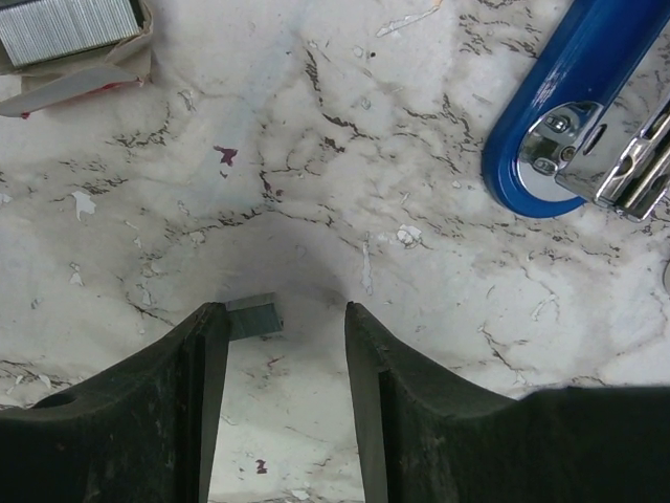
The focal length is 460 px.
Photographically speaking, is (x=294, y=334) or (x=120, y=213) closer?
(x=120, y=213)

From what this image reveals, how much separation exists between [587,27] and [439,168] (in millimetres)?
49

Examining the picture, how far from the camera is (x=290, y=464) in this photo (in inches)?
7.68

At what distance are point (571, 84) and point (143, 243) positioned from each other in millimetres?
130

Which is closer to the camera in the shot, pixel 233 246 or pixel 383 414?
pixel 383 414

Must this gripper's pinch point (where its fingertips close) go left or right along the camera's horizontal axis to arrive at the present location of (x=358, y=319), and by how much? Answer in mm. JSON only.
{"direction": "right", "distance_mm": 23}

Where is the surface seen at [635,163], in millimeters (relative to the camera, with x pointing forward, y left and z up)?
(112, -71, 21)

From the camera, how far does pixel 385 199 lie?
5.58 inches

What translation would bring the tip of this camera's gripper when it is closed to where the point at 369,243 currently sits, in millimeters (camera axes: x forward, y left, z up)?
(0, -27, 22)

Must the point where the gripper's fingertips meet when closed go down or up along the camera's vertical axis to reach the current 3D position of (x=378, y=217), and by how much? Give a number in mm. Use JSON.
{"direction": "up", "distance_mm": 30}

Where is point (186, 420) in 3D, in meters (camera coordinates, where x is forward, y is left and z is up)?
(0.094, 0.032, -0.036)

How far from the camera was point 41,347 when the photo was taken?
6.09 inches

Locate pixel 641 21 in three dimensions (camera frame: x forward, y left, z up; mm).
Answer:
(112, -72, 54)

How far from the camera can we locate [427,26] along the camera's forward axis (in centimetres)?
12.0

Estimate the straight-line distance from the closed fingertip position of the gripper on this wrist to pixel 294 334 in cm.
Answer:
1.7

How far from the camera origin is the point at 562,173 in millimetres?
120

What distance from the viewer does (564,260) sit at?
0.159 metres

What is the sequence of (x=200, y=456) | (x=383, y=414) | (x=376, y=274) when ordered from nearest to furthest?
(x=383, y=414) < (x=200, y=456) < (x=376, y=274)

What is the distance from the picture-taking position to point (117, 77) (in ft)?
0.337

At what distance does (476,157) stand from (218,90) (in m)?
0.077

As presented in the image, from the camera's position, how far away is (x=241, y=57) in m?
0.118

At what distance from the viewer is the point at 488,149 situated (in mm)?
135

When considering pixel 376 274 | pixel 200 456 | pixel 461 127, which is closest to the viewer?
pixel 200 456

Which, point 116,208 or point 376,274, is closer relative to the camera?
point 116,208

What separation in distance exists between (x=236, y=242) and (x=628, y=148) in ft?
0.352

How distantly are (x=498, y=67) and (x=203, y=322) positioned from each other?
10.5cm

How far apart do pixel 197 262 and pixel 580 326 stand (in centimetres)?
14.0
